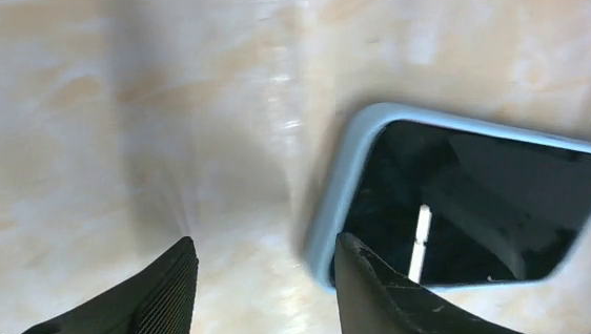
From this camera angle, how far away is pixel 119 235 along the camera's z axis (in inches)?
5.59

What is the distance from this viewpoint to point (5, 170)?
0.392 feet

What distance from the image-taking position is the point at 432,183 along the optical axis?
17.3 cm

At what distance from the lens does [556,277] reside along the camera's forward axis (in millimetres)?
267

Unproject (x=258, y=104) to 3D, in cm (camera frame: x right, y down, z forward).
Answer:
(-1.2, -2.0, 14.3)

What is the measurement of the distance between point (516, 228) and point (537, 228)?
15 millimetres

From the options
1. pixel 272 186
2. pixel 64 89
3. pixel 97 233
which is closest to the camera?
pixel 64 89

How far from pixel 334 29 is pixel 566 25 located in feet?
0.33

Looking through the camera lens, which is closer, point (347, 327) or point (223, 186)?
point (347, 327)

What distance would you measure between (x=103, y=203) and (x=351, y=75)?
0.293 feet

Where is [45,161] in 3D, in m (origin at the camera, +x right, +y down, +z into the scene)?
(-0.070, -0.002, 0.123)

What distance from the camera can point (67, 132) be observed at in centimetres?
12.3

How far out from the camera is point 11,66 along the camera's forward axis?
11.0 cm

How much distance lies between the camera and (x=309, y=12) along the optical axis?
13.8 centimetres

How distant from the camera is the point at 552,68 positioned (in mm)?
191

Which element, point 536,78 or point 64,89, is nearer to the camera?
point 64,89

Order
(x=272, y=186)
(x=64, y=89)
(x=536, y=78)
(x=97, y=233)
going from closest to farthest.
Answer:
(x=64, y=89)
(x=97, y=233)
(x=272, y=186)
(x=536, y=78)

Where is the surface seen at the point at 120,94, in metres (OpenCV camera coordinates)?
(-0.049, -0.020, 0.124)

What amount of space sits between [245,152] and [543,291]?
0.21 m

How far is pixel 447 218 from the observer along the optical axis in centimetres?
18.5

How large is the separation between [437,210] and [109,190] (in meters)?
0.12

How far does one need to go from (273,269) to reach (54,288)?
0.256 feet
